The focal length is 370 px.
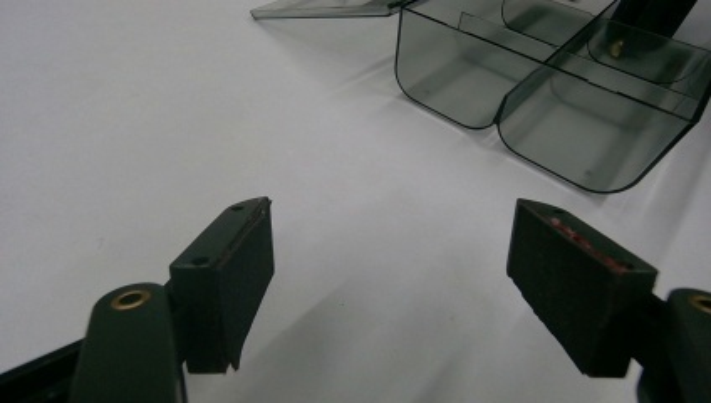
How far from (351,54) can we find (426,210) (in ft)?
0.394

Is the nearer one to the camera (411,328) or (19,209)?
(411,328)

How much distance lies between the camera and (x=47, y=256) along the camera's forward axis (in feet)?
0.401

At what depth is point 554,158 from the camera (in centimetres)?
15.9

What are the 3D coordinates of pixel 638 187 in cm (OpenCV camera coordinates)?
(12.3, -0.6, 15.8)

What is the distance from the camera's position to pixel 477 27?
23.0 centimetres

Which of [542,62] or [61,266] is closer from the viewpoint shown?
[61,266]

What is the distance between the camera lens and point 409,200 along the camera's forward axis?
0.480 ft

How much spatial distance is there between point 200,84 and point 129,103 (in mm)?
34

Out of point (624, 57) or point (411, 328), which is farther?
point (624, 57)

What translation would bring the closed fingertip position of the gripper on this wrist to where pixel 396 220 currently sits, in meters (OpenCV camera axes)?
(0.006, 0.000, 0.026)

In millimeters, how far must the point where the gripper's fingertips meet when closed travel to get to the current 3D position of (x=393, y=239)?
22

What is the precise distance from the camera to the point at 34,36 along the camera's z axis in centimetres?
21.0

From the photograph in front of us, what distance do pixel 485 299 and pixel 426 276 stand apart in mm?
21

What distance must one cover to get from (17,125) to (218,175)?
99 mm

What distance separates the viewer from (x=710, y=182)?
0.162 metres

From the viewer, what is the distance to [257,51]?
0.213 metres

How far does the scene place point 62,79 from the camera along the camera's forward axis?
186 mm

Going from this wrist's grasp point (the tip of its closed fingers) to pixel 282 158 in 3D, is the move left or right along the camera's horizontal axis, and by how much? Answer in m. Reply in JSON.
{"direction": "left", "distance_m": 0.041}

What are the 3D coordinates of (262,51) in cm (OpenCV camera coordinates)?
(-5.5, -8.9, 21.3)

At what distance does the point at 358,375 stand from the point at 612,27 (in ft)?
0.826

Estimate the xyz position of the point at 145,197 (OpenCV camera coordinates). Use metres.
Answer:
(-0.082, -0.002, 0.140)

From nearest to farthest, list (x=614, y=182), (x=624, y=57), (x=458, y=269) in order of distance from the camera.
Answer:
(x=458, y=269) < (x=614, y=182) < (x=624, y=57)

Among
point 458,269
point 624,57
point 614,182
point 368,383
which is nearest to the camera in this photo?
point 368,383

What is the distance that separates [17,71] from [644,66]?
1.152 ft

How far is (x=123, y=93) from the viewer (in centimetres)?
18.1

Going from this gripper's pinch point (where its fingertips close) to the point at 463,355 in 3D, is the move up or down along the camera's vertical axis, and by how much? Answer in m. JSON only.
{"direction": "down", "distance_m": 0.039}
